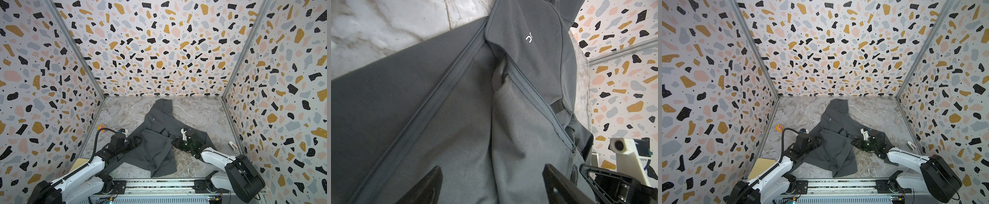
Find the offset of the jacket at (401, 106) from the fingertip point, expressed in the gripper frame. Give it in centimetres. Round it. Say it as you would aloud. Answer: Left: nine centimetres / up: four centimetres / forward: five centimetres.
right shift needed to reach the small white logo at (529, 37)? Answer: Yes.
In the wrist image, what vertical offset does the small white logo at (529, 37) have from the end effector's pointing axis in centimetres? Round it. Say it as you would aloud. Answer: Up: ten centimetres.
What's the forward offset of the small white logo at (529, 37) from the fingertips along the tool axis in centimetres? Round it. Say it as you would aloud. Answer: Eighteen centimetres.
